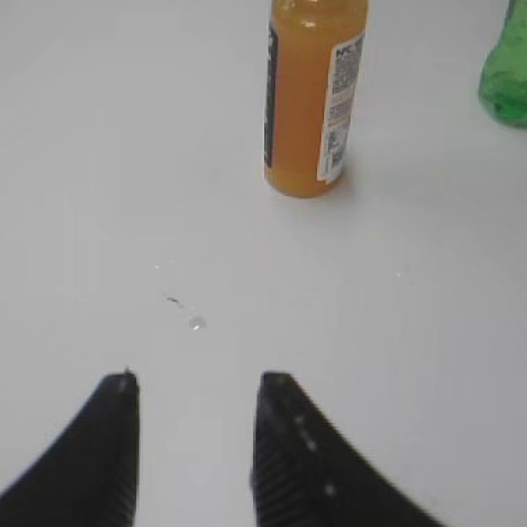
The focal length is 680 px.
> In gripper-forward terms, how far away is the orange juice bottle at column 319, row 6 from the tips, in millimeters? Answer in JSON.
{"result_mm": 262}
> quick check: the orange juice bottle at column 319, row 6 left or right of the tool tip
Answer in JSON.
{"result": "right"}
